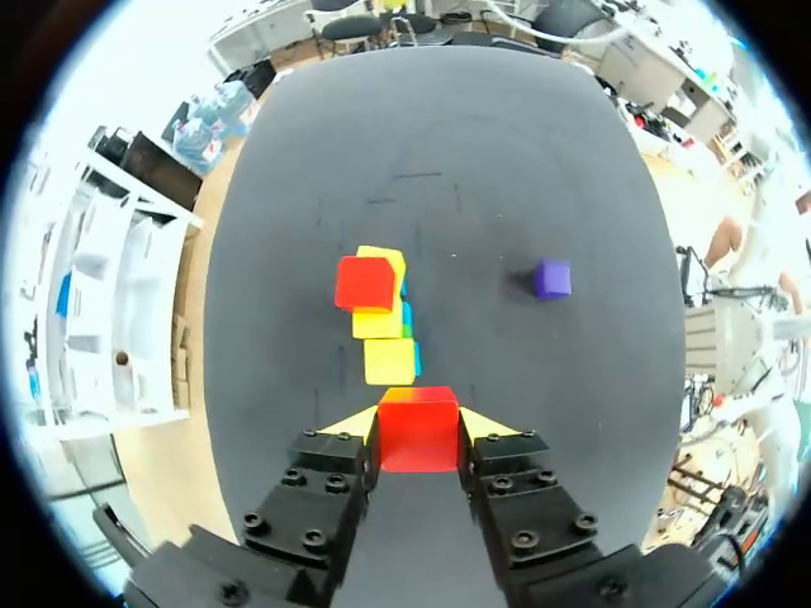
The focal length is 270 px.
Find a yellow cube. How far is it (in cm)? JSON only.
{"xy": [387, 357], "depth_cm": 17.5}
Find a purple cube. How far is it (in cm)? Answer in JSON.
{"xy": [553, 278], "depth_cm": 23.0}
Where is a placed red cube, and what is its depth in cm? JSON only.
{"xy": [418, 418], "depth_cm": 9.6}
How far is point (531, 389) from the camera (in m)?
0.246
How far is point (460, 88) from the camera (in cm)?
30.9
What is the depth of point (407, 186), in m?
0.285
